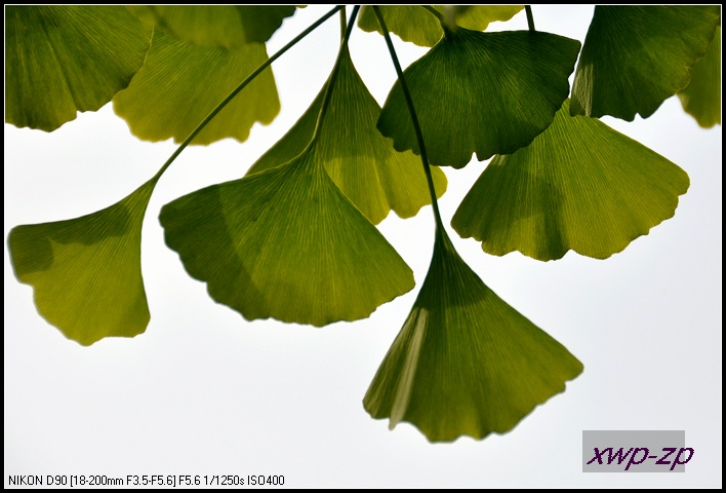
**If you measured the leaf stem near 412,120 with a tape, what would you get along its longest side (meters)?**
A ruler laid along the leaf stem near 412,120 would read about 0.059 m.

**Camera-to-leaf stem near 412,120 range (meters)?**
From the viewpoint of this photo, the leaf stem near 412,120 is 0.239 m away.

**What's the z-distance of the ginkgo leaf near 285,247 from the camera (meters)?**
Along the camera's viewing axis, the ginkgo leaf near 285,247 is 0.248 m out.

**How long is the ginkgo leaf near 285,247 in reality (meters)?**
At its longest, the ginkgo leaf near 285,247 measures roughly 0.065 m.

